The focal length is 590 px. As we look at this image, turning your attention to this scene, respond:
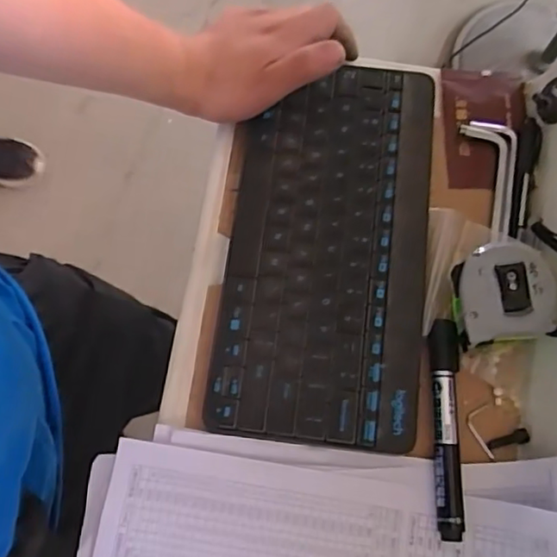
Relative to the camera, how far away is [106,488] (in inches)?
15.09

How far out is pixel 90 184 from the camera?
1415mm

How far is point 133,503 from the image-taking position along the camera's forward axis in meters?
0.37

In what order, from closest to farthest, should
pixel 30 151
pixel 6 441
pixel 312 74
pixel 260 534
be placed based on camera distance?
1. pixel 6 441
2. pixel 260 534
3. pixel 312 74
4. pixel 30 151

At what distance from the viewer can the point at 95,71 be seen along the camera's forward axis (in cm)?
39.2

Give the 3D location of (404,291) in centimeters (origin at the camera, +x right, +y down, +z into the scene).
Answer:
(8.7, 0.9, 40.9)

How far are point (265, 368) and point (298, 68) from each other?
0.21 m

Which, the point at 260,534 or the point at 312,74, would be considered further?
the point at 312,74

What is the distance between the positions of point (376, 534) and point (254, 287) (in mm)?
177

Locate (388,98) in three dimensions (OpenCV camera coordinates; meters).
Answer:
(0.084, -0.138, 0.455)

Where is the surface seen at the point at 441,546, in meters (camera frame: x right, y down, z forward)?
(0.103, 0.169, 0.375)

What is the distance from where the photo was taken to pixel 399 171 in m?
0.44

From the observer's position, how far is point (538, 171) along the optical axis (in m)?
0.46

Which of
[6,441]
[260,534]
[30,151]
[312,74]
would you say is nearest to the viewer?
[6,441]

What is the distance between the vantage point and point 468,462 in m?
0.39

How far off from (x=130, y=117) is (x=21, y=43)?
1.07 meters

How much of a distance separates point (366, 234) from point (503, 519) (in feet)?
0.66

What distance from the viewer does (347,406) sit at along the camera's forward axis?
1.256 feet

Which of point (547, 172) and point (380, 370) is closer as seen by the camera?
point (380, 370)

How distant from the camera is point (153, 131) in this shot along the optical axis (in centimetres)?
140.1

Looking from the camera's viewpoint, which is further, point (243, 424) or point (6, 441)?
point (243, 424)

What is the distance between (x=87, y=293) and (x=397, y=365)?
1.063 feet

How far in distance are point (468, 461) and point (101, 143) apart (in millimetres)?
1223
